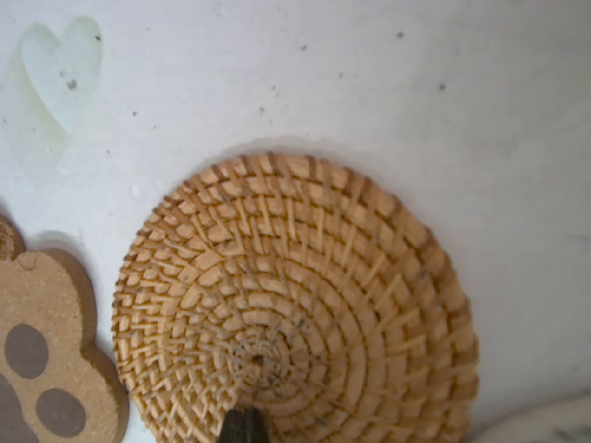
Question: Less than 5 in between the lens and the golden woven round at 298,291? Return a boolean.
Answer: true

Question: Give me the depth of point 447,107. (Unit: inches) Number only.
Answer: 3.2

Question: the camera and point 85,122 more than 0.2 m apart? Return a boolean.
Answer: false

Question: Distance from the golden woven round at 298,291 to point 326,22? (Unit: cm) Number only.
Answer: 6.5

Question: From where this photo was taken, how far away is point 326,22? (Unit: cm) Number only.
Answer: 8.4

